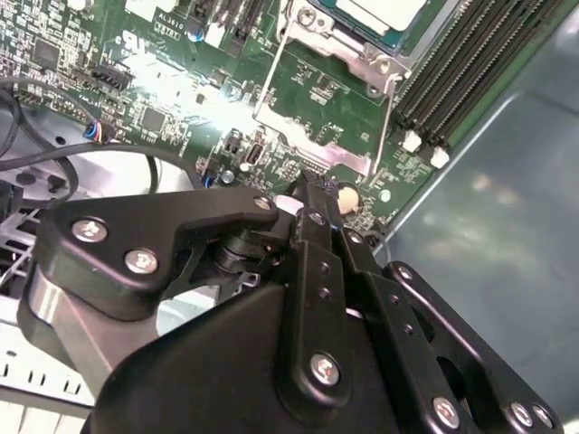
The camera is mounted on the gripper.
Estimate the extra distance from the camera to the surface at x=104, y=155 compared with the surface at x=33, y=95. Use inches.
1.4

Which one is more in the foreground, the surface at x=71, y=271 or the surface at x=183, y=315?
surface at x=71, y=271

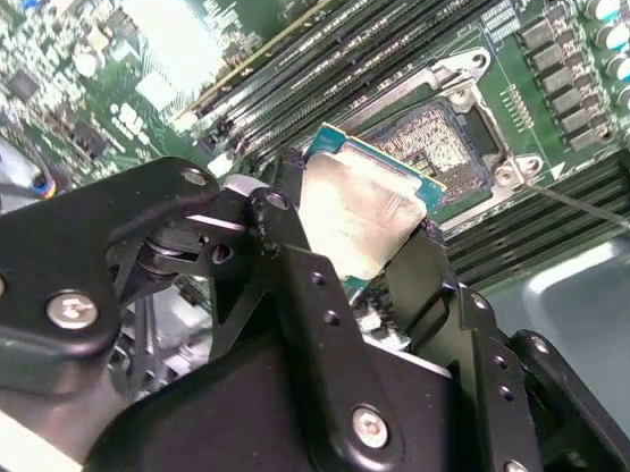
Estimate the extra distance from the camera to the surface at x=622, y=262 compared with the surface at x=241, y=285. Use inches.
4.2

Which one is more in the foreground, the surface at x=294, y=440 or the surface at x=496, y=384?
surface at x=294, y=440

